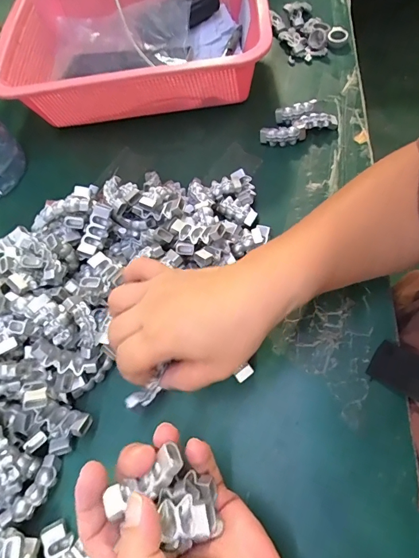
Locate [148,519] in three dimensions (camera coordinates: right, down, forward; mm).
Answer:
(-29, 115, 201)

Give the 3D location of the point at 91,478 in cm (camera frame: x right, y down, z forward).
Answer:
(-6.3, 10.6, 22.4)

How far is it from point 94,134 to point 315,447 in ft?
1.32

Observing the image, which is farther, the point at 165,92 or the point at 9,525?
the point at 165,92

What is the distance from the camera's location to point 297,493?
0.28 metres

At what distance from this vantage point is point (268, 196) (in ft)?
1.24

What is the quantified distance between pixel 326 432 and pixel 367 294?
0.381 feet

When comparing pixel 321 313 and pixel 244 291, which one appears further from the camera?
pixel 321 313

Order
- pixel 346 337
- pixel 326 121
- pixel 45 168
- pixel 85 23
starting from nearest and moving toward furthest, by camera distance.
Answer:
1. pixel 346 337
2. pixel 326 121
3. pixel 45 168
4. pixel 85 23

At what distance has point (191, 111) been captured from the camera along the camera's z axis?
1.456 ft

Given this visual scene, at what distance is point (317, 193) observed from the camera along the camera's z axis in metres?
0.37

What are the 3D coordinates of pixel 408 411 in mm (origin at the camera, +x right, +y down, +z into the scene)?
(149, 98, 285)

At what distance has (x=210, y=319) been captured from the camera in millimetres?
239

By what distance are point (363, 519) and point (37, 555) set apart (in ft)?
0.71

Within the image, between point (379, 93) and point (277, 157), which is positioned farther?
point (379, 93)

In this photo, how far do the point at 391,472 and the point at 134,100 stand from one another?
42.7cm

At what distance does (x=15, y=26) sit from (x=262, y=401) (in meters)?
0.49

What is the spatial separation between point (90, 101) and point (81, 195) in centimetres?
13.4

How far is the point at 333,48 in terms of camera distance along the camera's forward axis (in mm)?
454

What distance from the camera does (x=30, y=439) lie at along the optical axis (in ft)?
1.02

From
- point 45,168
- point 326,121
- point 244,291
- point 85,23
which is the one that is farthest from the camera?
point 85,23

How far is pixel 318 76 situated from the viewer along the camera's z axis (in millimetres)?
444

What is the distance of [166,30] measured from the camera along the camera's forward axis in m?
0.44
